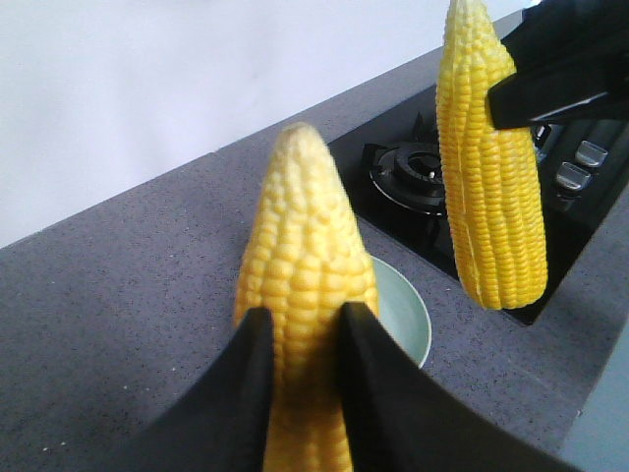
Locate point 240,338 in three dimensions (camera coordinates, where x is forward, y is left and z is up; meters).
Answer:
(0.097, 0.013, -0.024)

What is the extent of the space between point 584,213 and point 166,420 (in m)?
0.778

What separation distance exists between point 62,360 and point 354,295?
0.451 meters

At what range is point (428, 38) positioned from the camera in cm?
115.1

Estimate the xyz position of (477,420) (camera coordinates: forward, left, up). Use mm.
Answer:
(70, -25, -29)

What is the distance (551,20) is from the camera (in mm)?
235

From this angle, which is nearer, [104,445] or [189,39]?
[104,445]

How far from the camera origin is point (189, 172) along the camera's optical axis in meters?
0.696

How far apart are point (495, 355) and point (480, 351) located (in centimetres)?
1.7

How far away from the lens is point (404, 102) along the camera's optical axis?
3.116ft

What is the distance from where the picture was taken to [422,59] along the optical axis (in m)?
1.131

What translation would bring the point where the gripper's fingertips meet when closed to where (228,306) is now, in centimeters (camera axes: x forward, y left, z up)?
(42.5, 8.6, -7.0)

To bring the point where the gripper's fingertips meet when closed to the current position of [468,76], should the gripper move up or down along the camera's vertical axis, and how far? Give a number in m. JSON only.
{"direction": "up", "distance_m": 0.103}

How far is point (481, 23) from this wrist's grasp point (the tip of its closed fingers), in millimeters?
192

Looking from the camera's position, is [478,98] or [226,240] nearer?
[478,98]

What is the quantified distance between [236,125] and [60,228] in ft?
0.996

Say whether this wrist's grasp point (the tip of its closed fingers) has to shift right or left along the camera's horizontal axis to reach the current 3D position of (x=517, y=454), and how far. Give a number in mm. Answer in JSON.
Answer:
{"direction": "right", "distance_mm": 26}

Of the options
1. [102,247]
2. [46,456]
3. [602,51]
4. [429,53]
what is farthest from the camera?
[429,53]

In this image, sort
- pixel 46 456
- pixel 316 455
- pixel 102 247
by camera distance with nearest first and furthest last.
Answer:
1. pixel 316 455
2. pixel 46 456
3. pixel 102 247

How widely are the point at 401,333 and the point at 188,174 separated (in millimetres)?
369

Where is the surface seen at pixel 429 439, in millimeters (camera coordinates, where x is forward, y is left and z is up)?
(64, -16, -29)

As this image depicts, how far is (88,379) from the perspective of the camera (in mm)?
462

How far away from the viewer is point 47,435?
0.422 meters

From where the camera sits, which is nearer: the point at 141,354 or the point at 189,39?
the point at 141,354

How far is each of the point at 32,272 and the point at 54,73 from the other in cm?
22.1

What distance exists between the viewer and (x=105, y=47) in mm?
550

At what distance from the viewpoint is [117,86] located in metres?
0.586
